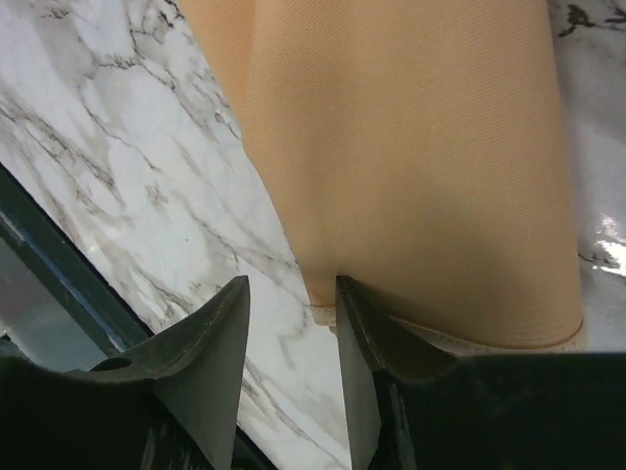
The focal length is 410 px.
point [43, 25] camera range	18.5 centimeters
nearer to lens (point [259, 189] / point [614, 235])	point [614, 235]
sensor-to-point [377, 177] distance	11.2 centimeters
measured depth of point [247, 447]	32.4 centimeters
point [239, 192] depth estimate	16.8 centimeters
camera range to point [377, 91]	10.0 centimeters
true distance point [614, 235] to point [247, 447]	30.8 centimeters
